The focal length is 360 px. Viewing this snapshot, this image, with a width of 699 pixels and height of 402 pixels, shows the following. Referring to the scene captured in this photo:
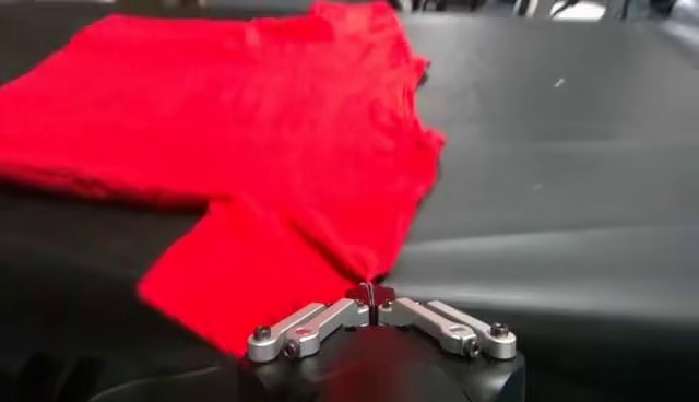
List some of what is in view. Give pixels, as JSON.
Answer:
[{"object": "T-shirt", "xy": [252, 131]}, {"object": "desk", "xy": [568, 165]}]

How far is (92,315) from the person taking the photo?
0.232m

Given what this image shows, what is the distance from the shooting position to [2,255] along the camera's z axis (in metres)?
0.255
